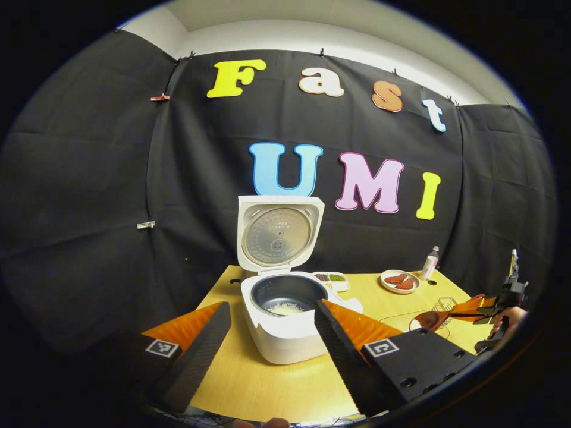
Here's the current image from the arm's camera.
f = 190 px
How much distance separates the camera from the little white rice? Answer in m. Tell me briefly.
I'd estimate 0.504 m.

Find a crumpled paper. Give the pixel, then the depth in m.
The camera can't see the crumpled paper from here.

